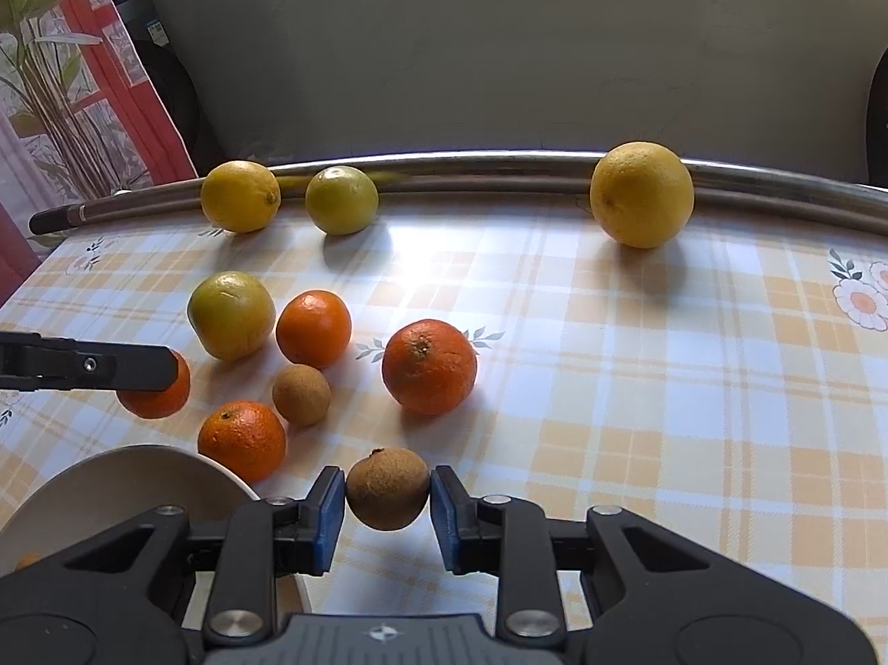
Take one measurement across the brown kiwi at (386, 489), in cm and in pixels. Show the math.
True size: about 2.3 cm
Endpoints: (381, 531), (393, 446)
Apparent size = sqrt((393 - 381)^2 + (531 - 446)^2) = 86 px
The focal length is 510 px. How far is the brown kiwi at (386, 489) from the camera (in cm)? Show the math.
Distance from the camera = focal length * true size / apparent size = 510 * 2.3 / 86 = 13.6 cm
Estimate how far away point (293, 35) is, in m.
1.234
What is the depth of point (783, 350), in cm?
17.4
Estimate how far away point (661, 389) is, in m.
0.184
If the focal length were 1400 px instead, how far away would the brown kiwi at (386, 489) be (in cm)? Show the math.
Distance from the camera = focal length * true size / apparent size = 1400 * 2.3 / 86 = 37.4 cm
